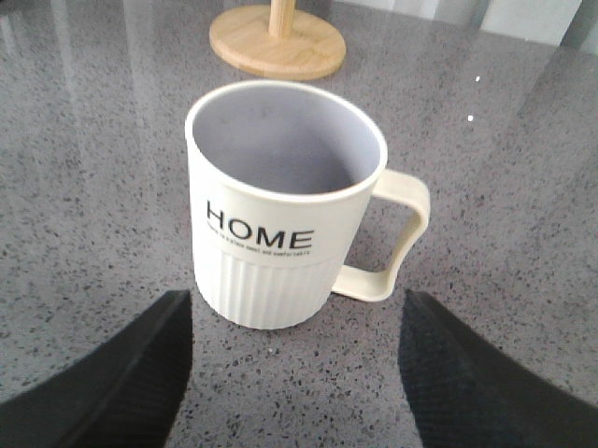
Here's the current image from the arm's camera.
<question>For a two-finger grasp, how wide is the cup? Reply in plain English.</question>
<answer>Around 10.2 centimetres across.</answer>
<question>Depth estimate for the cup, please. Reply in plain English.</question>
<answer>16.7 centimetres from the camera.</answer>
